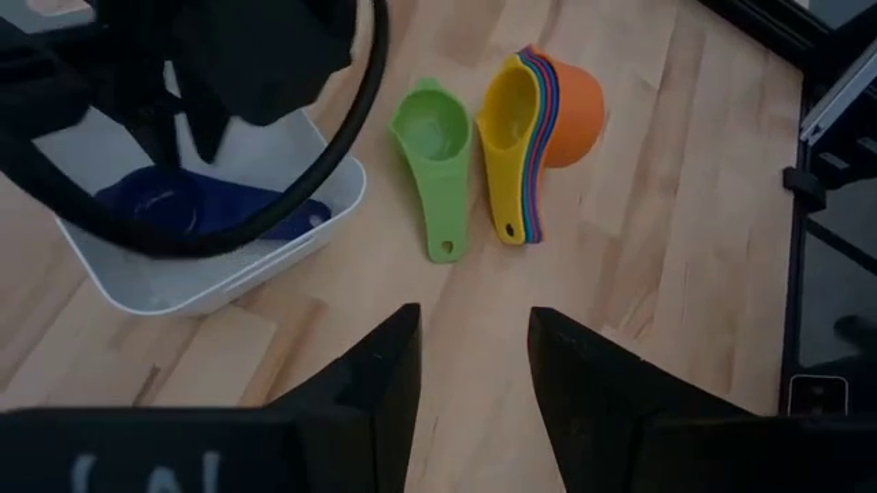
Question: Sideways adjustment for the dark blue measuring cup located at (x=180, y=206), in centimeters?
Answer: left 16.8 cm

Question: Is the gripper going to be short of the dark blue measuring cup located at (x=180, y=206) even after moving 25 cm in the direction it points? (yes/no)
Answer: no

